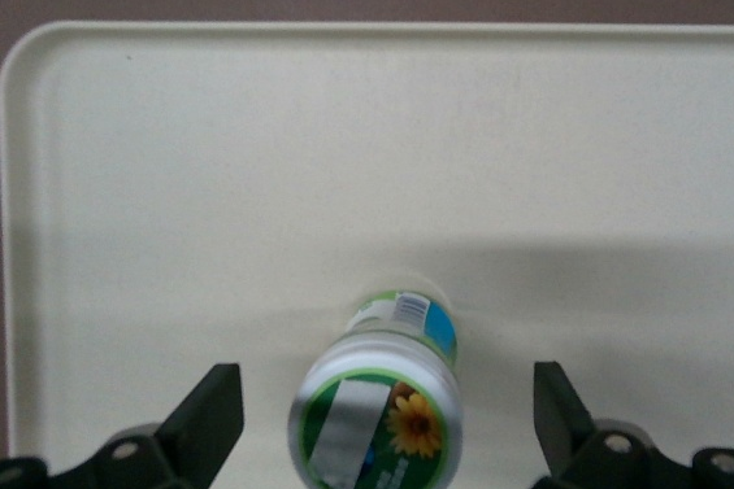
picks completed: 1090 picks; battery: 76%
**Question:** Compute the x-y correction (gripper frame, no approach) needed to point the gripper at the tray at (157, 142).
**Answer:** left 0.118 m, up 0.068 m

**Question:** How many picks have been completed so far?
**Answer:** 1090 picks

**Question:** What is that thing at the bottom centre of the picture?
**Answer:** It is a small white plastic container with a lid and a colourful label.

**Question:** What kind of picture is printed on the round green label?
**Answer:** It shows a yellow-orange flower on a green background.

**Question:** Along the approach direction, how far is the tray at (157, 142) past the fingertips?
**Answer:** about 0.093 m

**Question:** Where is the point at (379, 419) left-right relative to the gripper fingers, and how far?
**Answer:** left 0.003 m

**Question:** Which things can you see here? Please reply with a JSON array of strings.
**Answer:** ["off-white tray", "white plastic container with a green label", "two black gripper fingers"]

